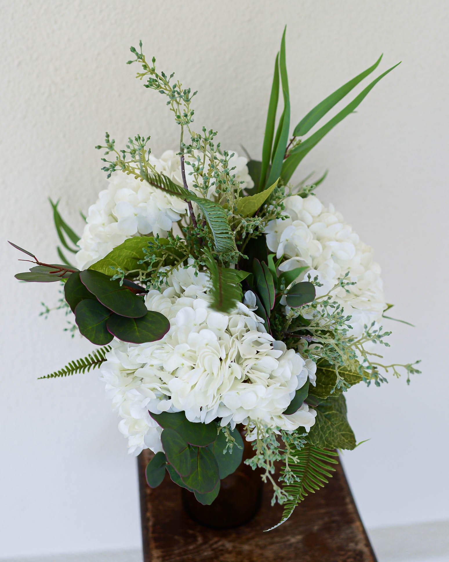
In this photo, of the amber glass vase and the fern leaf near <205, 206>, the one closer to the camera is the fern leaf.
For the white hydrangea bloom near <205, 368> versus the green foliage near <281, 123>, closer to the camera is the white hydrangea bloom.
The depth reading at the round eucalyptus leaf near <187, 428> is 42 cm.
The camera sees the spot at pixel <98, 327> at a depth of 41 cm.
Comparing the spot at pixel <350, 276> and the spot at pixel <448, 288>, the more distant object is the spot at pixel <448, 288>.
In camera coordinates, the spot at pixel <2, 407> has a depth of 72 cm.
